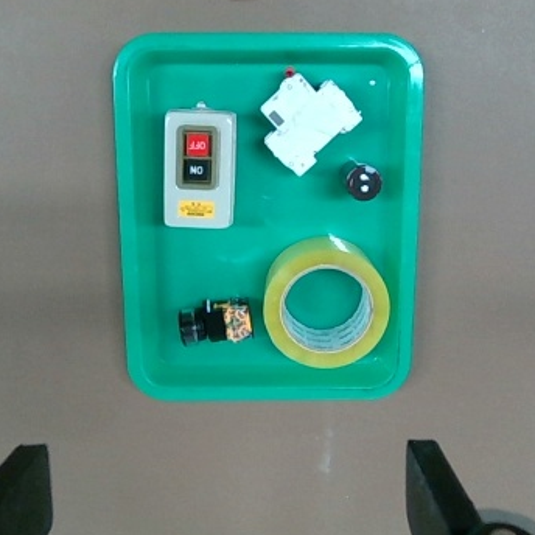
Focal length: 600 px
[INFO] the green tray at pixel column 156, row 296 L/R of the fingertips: left
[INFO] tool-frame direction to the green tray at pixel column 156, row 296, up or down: down
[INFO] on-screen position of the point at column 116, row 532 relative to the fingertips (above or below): below
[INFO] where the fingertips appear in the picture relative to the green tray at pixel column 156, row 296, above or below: below
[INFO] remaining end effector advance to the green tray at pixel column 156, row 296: 40 centimeters
